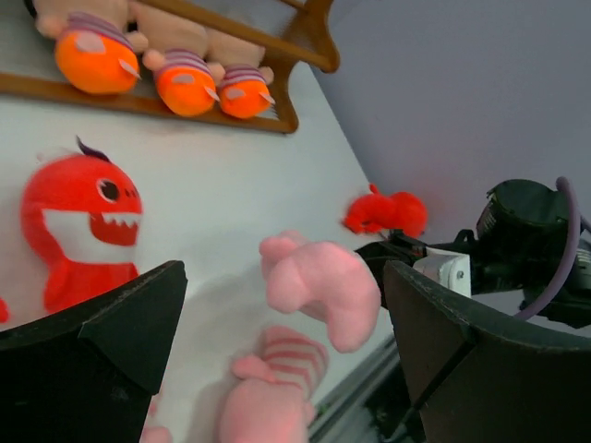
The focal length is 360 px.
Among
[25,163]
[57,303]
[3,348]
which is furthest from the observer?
[25,163]

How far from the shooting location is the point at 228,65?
0.567m

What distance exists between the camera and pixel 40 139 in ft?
1.351

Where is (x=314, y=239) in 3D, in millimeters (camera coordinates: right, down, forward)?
(30, 23, 667)

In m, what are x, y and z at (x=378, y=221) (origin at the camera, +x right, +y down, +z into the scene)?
(0.170, -0.010, 0.770)

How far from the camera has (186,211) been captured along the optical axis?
1.661ft

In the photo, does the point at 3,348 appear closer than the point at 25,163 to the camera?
Yes

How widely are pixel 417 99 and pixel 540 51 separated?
24.1 centimetres

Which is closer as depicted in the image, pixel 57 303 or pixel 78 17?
pixel 57 303

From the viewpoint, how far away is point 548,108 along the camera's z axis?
0.675m

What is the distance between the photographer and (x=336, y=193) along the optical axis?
30.46 inches

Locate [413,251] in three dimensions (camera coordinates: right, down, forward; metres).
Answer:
(0.105, 0.023, 0.329)

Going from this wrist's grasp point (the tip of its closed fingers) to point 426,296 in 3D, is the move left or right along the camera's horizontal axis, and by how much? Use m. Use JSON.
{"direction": "right", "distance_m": 0.041}

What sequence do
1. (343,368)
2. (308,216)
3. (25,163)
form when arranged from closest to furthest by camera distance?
1. (25,163)
2. (343,368)
3. (308,216)

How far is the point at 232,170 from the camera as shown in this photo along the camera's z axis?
0.596 metres

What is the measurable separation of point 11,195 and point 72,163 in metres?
0.099

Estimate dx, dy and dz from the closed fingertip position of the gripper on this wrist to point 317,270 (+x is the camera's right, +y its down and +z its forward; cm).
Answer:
(2.1, 1.9, 14.0)

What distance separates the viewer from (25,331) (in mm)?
78

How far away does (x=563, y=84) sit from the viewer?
0.655 metres

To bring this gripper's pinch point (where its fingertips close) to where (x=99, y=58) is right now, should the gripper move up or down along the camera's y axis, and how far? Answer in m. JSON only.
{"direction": "up", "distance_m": 0.207}

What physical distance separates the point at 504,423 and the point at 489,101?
0.812m

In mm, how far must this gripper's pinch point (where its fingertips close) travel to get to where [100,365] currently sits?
78

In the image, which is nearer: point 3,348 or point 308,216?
point 3,348

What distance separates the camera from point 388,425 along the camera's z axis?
0.593m

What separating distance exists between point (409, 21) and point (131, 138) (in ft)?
2.177

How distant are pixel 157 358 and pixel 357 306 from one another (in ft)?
0.630

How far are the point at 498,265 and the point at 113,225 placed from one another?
36.5 centimetres
